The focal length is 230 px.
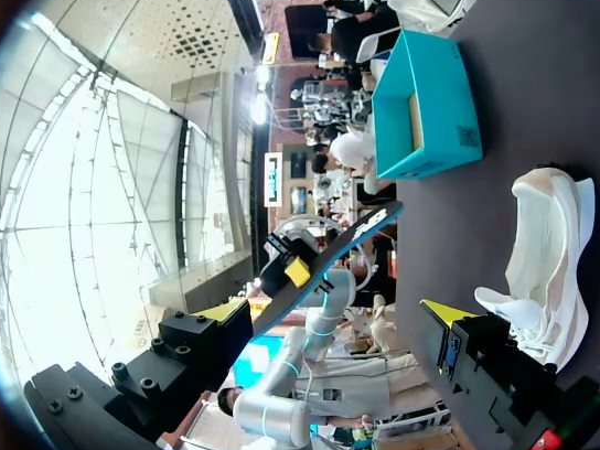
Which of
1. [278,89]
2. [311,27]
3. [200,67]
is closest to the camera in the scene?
[311,27]

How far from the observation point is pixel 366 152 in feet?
7.296

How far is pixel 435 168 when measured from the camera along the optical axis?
48.0 cm

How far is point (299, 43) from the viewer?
4.838m

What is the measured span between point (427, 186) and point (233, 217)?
23.131 feet

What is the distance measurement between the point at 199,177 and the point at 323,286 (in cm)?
655.6

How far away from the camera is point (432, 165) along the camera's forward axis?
46.2 cm

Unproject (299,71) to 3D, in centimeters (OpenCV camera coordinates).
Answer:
(-16.6, -424.8, 544.3)

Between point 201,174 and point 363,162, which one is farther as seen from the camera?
point 201,174

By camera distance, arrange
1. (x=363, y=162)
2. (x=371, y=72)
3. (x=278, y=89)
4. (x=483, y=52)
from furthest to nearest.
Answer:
(x=278, y=89) → (x=371, y=72) → (x=363, y=162) → (x=483, y=52)

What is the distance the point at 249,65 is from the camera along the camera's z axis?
5.302 m

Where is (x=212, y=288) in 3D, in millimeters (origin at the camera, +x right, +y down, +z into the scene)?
(-2517, 1771, 6087)

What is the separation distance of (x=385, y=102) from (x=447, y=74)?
0.370m

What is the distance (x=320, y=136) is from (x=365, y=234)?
5056 mm

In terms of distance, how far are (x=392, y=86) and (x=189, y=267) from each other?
6362 millimetres

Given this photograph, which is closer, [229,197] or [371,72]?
[371,72]

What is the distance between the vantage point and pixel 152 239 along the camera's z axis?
4.742 metres

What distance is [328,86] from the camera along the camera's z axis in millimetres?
4449

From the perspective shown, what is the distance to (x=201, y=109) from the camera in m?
5.497

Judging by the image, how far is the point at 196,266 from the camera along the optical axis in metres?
5.939

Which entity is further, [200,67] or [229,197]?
[229,197]

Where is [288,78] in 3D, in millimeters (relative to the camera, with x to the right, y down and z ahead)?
(-470, -4129, 5681)

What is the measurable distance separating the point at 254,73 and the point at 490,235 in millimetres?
6963
